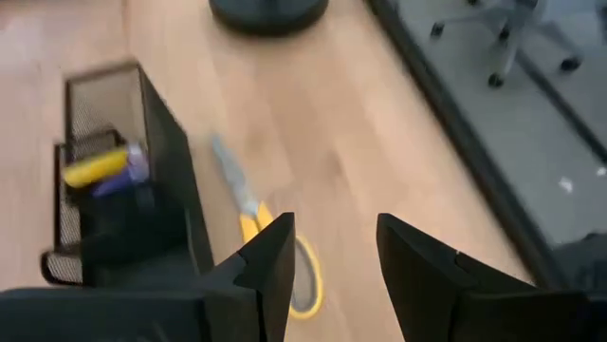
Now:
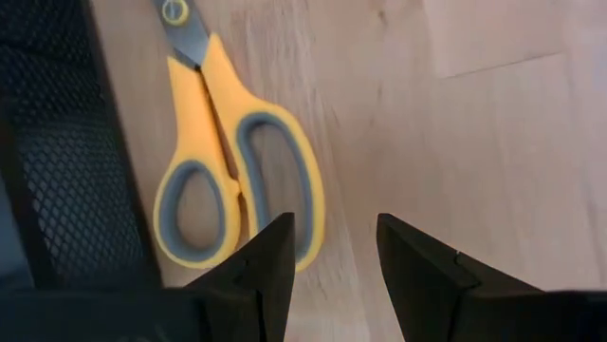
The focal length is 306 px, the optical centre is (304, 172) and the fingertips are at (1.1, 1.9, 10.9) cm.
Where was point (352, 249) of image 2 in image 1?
[341, 314]
